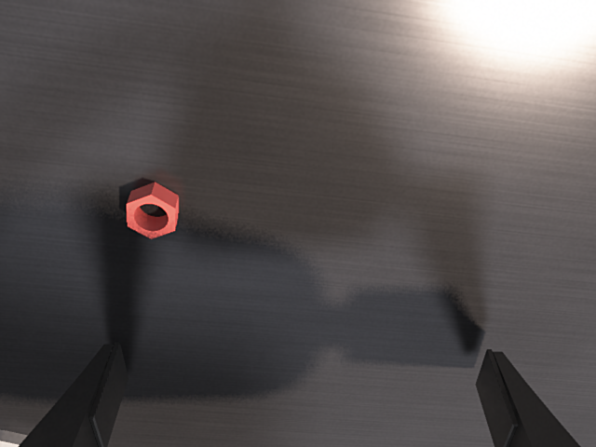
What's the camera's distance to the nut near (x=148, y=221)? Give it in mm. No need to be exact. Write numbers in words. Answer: One hundred eighteen millimetres
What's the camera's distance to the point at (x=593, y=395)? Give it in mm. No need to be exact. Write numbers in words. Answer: One hundred sixty-four millimetres
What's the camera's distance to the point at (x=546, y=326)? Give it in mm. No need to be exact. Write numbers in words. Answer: One hundred forty-six millimetres
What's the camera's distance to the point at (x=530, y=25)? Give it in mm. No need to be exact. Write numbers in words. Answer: Ninety-nine millimetres
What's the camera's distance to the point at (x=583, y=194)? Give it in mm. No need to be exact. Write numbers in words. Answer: One hundred twenty-one millimetres
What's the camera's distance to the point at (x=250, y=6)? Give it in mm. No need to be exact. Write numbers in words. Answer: Ninety-five millimetres
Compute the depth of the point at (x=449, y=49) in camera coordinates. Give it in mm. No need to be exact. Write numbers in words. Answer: One hundred one millimetres
